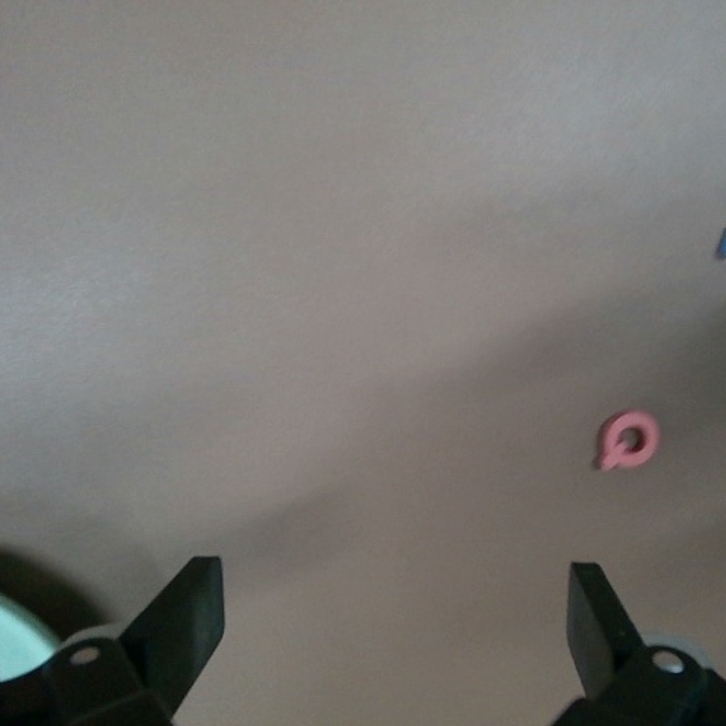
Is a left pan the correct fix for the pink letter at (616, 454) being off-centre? No
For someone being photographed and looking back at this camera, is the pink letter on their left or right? Left
